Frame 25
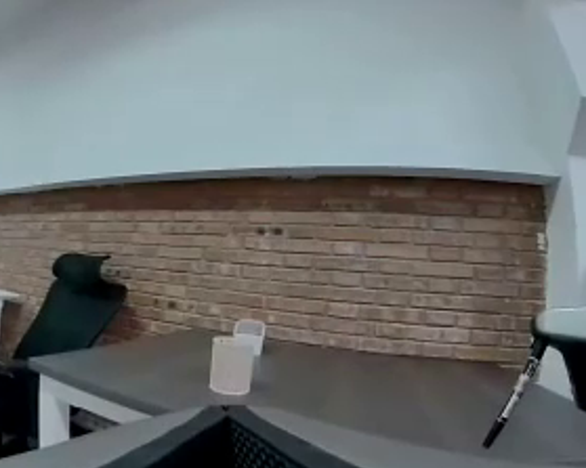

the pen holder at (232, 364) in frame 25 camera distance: 0.58 m
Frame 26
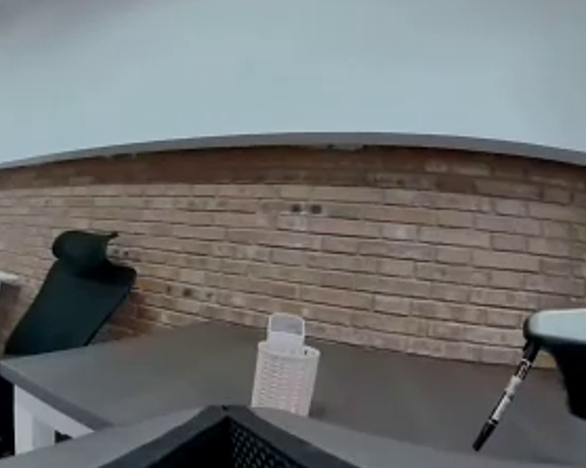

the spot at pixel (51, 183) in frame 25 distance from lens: 1.49 m
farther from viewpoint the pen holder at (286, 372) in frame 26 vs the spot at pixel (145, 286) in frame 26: the spot at pixel (145, 286) in frame 26
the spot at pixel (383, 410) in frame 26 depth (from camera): 0.52 m
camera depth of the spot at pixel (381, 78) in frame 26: 1.03 m
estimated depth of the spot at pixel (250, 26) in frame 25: 1.39 m
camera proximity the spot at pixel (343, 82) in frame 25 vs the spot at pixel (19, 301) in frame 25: the spot at pixel (343, 82) in frame 25
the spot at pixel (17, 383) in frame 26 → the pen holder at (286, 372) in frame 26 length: 0.40 m
